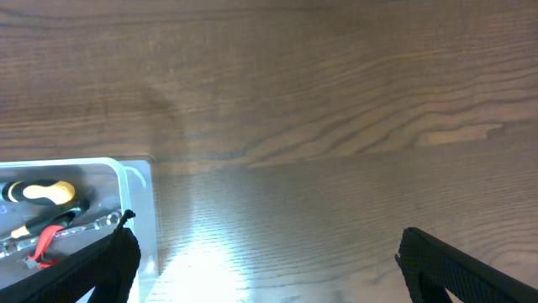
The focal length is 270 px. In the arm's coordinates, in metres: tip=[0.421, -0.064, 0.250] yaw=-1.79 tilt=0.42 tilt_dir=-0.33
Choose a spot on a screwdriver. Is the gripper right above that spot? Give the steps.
Screwdriver: at (47, 193)
Where the gripper would land: (257, 175)
Offset right in the image ~ -0.247 m
Offset up in the image ~ -0.020 m
Image right, in the arm's axes = (cos(yaw), sin(yaw)) = (cos(-1.79), sin(-1.79)) = (-0.217, -0.976)
Image up, in the arm's axes = (-sin(yaw), cos(yaw)) = (0.976, -0.217)
Move = offset right * image right + offset up * image up = -0.247 * (-0.217, -0.976) + (-0.020) * (0.976, -0.217) = (0.034, 0.245) m
Goal = tip + move = (0.421, -0.064) + (0.034, 0.245) = (0.455, 0.181) m
Distance to move = sqrt(0.034**2 + 0.245**2) = 0.247 m
Lined up (within 0.02 m)? 0.247 >= 0.02, so no
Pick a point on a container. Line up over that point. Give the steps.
Container: at (114, 182)
Where the gripper would land: (257, 175)
Offset right in the image ~ -0.183 m
Offset up in the image ~ -0.010 m
Image right, in the arm's axes = (cos(yaw), sin(yaw)) = (cos(-1.79), sin(-1.79)) = (-0.217, -0.976)
Image up, in the arm's axes = (-sin(yaw), cos(yaw)) = (0.976, -0.217)
Move = offset right * image right + offset up * image up = -0.183 * (-0.217, -0.976) + (-0.010) * (0.976, -0.217) = (0.030, 0.181) m
Goal = tip + move = (0.421, -0.064) + (0.030, 0.181) = (0.451, 0.117) m
Distance to move = sqrt(0.030**2 + 0.181**2) = 0.183 m
Already lined up (within 0.02 m)? 0.183 >= 0.02, so no
